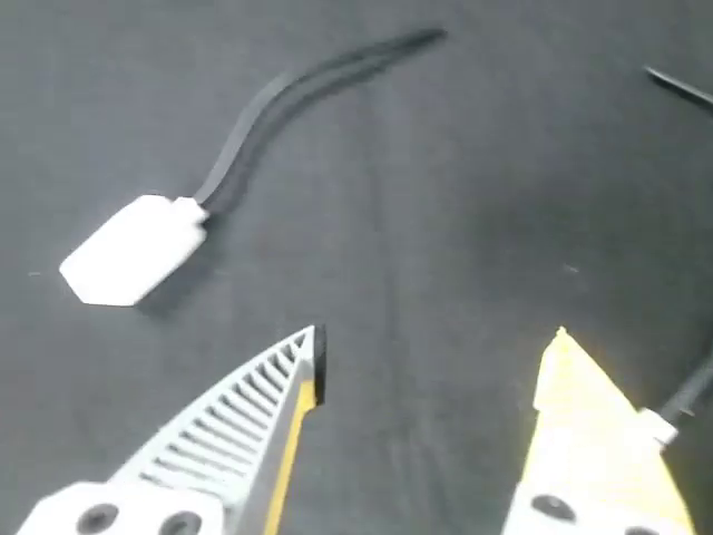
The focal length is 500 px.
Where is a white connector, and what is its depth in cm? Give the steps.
Location: (134, 252)
Edges: (81, 299), (192, 200)
Size in pixels = sqrt((192 - 81)**2 + (299 - 200)**2) = 149 px
Physical size ~ 6.4 cm
Depth = focal length * physical size / size in pixels = 500 * 6.4 / 149 = 21.5 cm
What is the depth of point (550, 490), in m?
0.076
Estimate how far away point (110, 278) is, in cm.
21.1
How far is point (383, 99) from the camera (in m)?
0.198
